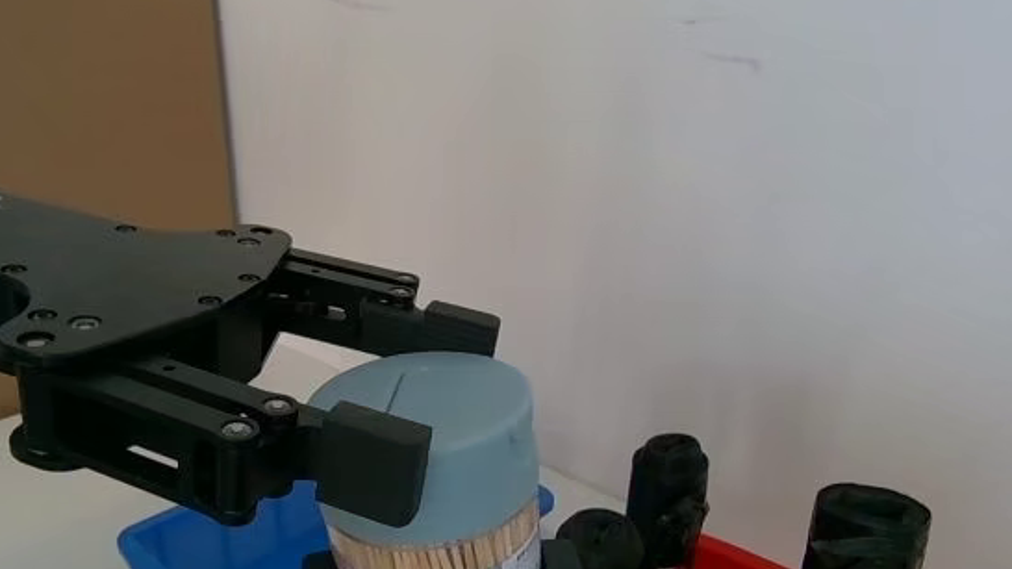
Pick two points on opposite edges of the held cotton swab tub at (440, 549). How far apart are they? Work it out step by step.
Real size ~ 4.2 cm
Opposite edges: (331, 549), (540, 530)
Apparent size = sqrt((540 - 331)**2 + (549 - 530)**2) = 210 px
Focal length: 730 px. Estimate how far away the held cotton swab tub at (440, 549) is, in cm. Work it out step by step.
Distance from the camera = focal length * real size / apparent size = 730 * 4.2 / 210 = 14.6 cm
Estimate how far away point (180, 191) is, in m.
0.83
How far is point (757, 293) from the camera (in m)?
0.49
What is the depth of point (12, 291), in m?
0.15
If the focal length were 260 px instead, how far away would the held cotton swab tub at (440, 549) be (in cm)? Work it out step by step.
Distance from the camera = focal length * real size / apparent size = 260 * 4.2 / 210 = 5.2 cm
